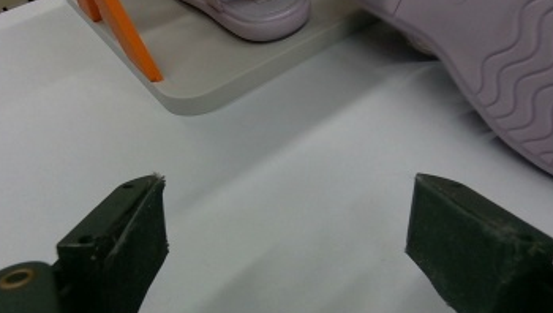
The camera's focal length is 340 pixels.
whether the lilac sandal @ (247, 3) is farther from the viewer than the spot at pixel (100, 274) yes
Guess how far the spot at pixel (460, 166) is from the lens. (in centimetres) 15.4 cm
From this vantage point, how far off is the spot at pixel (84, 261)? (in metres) 0.062 m
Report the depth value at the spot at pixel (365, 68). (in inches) 8.2 in
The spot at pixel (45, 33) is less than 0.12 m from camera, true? no
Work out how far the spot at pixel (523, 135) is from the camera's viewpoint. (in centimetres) 14.9 cm
